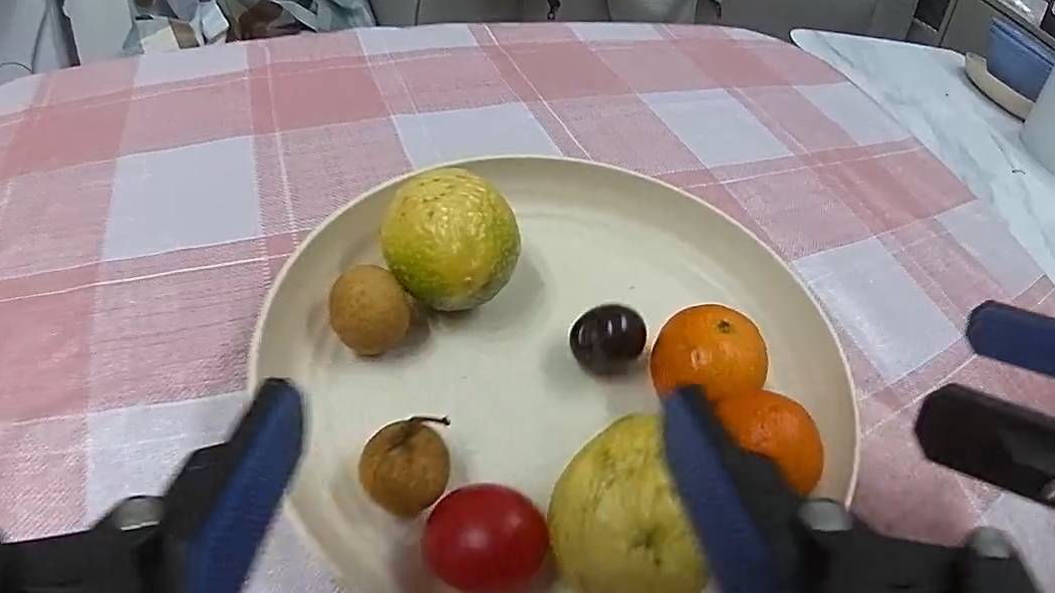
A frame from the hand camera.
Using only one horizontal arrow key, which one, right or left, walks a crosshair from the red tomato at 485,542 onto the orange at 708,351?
Right

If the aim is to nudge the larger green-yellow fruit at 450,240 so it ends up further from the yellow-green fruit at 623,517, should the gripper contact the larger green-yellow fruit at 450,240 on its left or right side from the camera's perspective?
Right

